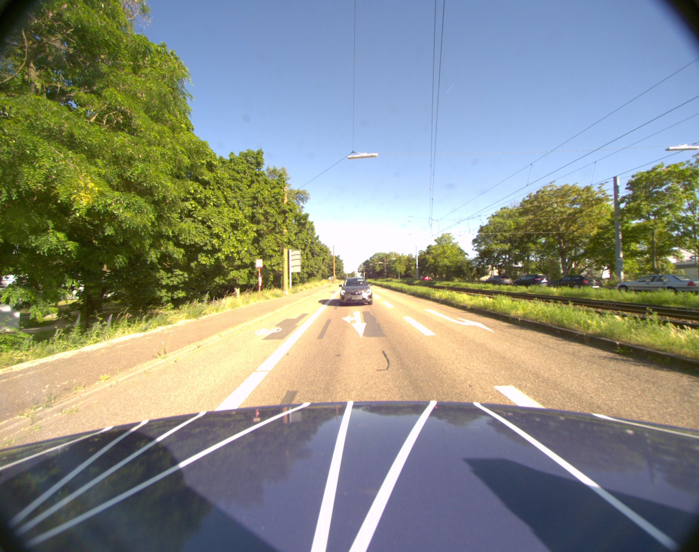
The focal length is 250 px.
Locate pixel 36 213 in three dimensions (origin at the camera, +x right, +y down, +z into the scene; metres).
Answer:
(-6.16, -1.27, 4.81)

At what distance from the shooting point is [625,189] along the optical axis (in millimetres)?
23330

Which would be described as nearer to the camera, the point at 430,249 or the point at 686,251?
the point at 686,251

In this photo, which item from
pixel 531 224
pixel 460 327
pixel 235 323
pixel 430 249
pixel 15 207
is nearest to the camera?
pixel 15 207

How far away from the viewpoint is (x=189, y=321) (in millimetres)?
9736

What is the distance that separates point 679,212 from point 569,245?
10450 millimetres

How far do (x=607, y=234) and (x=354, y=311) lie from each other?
34.6m

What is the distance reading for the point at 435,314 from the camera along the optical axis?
10.1m

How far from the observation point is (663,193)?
20.1 metres

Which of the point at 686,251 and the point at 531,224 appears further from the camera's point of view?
the point at 531,224

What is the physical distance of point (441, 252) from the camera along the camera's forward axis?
6518 centimetres

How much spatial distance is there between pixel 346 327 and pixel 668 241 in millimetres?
37136

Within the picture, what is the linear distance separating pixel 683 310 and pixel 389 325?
37.6 ft

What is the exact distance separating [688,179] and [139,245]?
122 feet

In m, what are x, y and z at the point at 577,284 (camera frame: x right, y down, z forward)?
(20.51, 0.51, 22.18)

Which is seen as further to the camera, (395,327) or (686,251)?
(686,251)

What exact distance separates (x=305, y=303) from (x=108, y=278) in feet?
32.7

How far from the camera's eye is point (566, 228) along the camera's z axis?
30.5 meters

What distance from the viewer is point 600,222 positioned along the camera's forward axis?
3092 cm

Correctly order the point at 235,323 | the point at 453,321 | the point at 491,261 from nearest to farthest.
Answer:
the point at 453,321, the point at 235,323, the point at 491,261

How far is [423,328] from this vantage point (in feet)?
25.0

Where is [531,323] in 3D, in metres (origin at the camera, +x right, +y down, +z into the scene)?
(5.18, 1.30, 7.06)

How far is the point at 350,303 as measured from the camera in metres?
15.4
